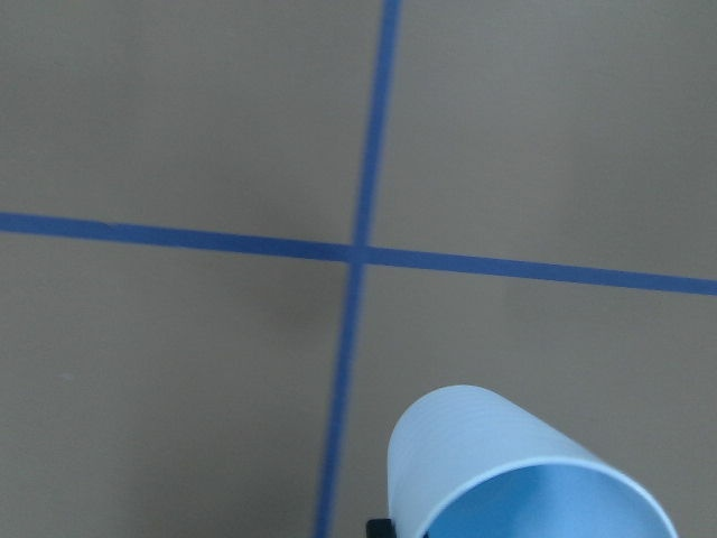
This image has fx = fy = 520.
I'd like the distance from the camera to the surface at (163,130). Measure in centimetres. Answer in a sentence.
From the lens, the surface at (163,130) is about 27.1 centimeters away.

I'd like the distance from the camera to the surface at (124,471). Measure in centimetres. Answer in a sentence.
From the lens, the surface at (124,471) is about 28.4 centimeters away.

I'd like the distance from the camera to the surface at (325,215). Measure in centimetres. Answer in a sentence.
From the lens, the surface at (325,215) is about 29.0 centimeters away.

I'd like the distance from the camera to the surface at (258,86). Measure in centimetres. Answer in a sentence.
From the lens, the surface at (258,86) is about 27.7 centimeters away.

